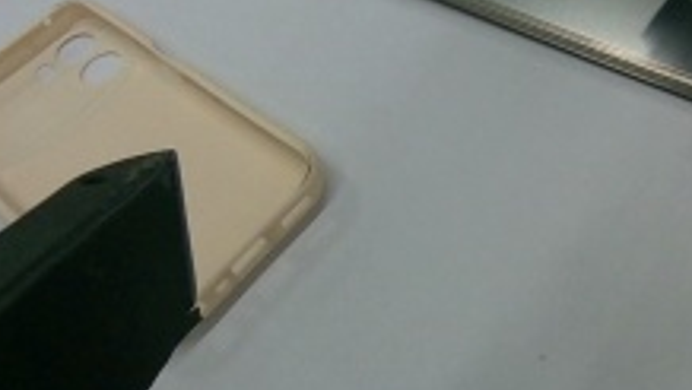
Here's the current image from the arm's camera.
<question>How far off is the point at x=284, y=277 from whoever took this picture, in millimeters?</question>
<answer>230 millimeters</answer>
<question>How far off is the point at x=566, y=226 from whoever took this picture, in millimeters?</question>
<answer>210 millimeters</answer>
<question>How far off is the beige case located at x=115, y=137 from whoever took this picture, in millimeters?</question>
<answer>282 millimeters</answer>
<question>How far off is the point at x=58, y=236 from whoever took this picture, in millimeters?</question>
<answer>73 millimeters</answer>
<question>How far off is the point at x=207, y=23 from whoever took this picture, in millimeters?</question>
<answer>308 millimeters</answer>
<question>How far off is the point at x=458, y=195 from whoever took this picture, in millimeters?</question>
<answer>228 millimeters</answer>
